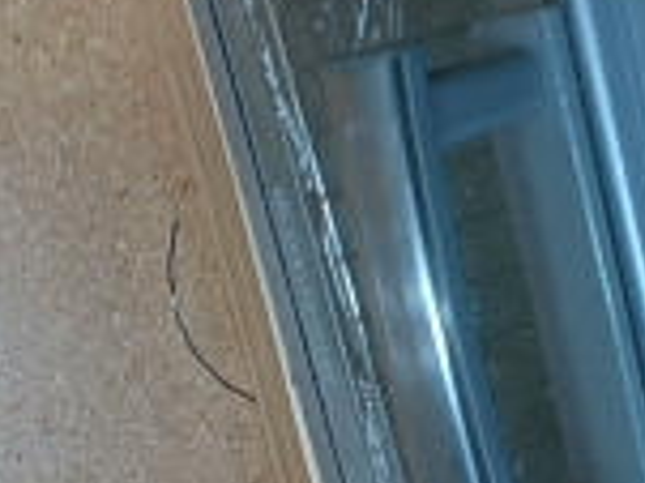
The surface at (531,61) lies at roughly 26 cm from the camera.
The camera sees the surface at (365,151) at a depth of 24 cm.
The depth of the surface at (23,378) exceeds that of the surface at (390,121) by 24 cm.
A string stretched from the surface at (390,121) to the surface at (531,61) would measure 4 cm.
